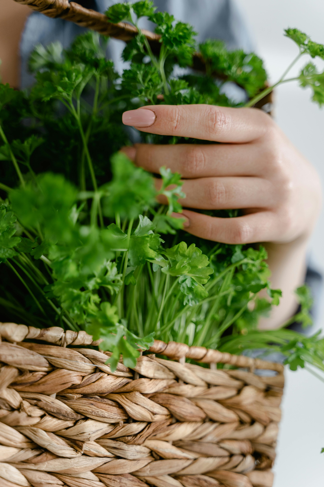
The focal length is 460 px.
<question>Give your best guess for how wide the thin green stem at (88, 159) is. I need it in centimetres.</question>
<answer>roughly 0.2 cm</answer>
<question>What distance is the thin green stem at (88, 159) from the camera at (centimetres)?</question>
<answer>roughly 20.9 cm</answer>
